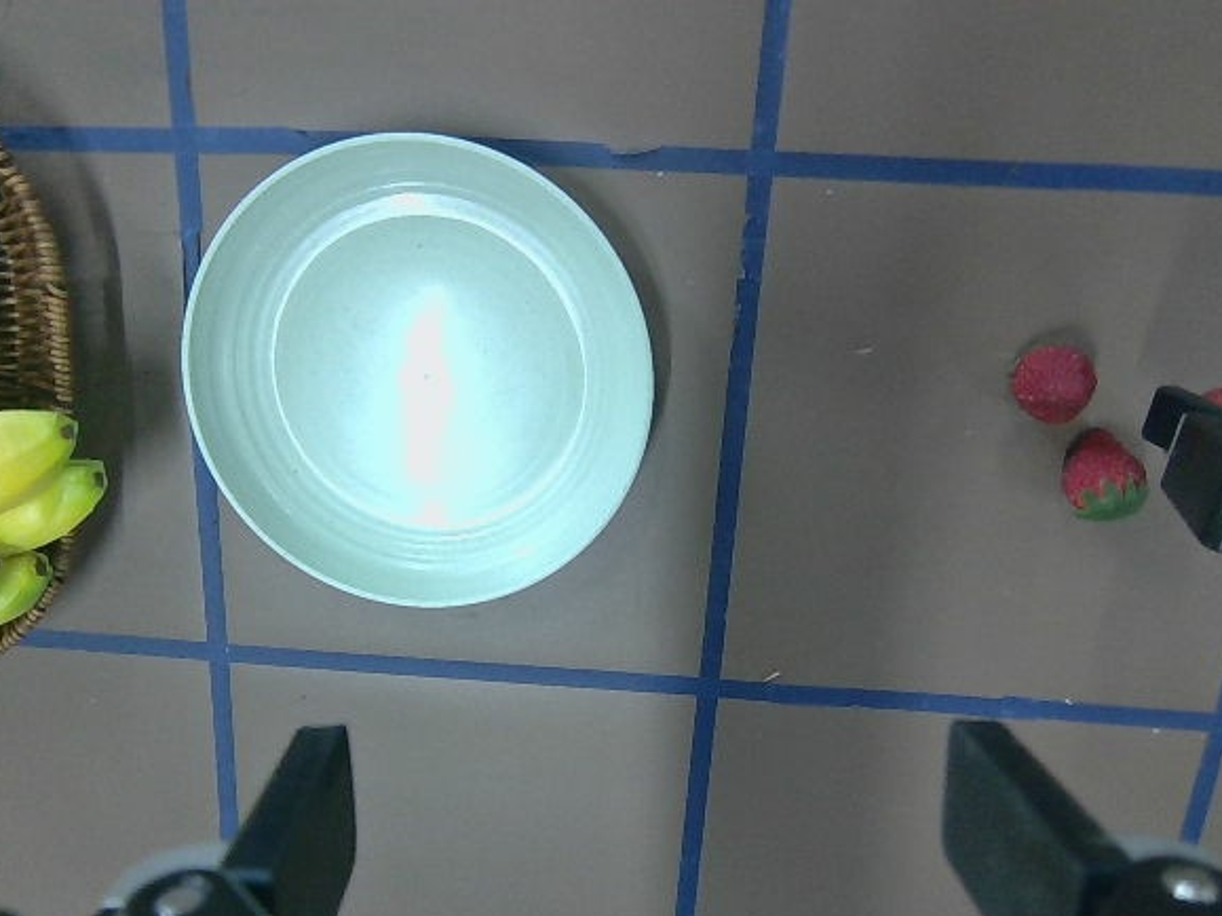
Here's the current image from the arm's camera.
Which is narrower in reality: the red berry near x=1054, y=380 or the plate near x=421, y=364?
Answer: The red berry.
If the robot picked up the plate near x=421, y=364, would it need to carry it left or right to reach the red berry?
Answer: Right.
